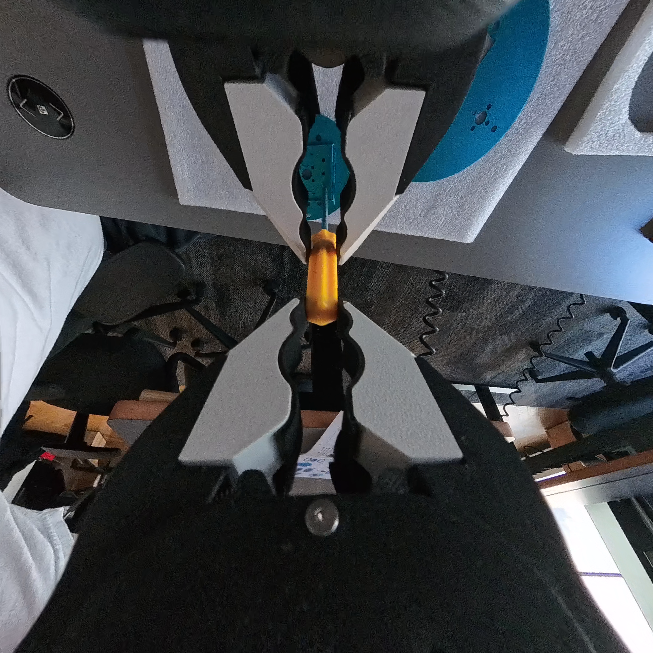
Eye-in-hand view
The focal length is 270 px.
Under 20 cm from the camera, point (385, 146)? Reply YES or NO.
YES.
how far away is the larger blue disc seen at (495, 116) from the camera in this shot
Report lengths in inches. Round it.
Approx. 8 in.
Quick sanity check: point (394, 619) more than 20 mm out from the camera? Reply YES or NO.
YES.
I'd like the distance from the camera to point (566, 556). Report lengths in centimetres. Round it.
Approx. 5 cm.
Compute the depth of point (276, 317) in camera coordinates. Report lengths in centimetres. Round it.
Approx. 12 cm.
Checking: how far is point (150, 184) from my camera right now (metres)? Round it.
Approx. 0.23 m.
